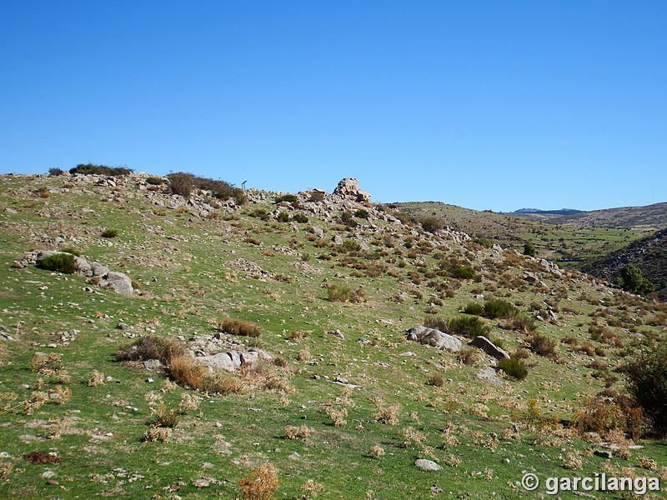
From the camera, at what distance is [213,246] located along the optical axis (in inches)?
1125

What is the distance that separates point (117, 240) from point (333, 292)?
13.0m

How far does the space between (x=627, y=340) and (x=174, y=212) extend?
34.7 metres

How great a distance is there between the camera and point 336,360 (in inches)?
571

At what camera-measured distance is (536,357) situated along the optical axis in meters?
20.0

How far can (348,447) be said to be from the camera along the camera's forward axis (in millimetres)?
8148

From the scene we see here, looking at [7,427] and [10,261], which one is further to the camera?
[10,261]

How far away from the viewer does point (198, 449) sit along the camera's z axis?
6910 millimetres

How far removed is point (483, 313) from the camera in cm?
2628

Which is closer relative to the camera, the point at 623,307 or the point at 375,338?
the point at 375,338

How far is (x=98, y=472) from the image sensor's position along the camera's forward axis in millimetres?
5547

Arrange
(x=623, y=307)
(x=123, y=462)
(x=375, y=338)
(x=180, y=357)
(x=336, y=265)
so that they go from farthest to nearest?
(x=623, y=307)
(x=336, y=265)
(x=375, y=338)
(x=180, y=357)
(x=123, y=462)

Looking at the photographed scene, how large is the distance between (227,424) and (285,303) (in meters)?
12.1

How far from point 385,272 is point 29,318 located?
23926 mm

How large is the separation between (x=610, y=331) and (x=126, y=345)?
97.2 ft

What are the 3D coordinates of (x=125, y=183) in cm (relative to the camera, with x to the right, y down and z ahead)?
(-1909, -608, 3731)

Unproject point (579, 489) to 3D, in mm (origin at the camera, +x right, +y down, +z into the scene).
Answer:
(4502, 4380, 7430)

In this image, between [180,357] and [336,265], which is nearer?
[180,357]

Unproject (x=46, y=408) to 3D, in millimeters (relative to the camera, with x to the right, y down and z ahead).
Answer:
(-5165, 2856, 7312)

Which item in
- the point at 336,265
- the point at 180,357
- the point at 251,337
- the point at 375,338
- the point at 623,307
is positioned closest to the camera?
the point at 180,357

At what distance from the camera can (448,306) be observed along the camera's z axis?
26.6m

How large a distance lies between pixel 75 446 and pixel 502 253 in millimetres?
49617

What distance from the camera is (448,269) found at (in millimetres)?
36469
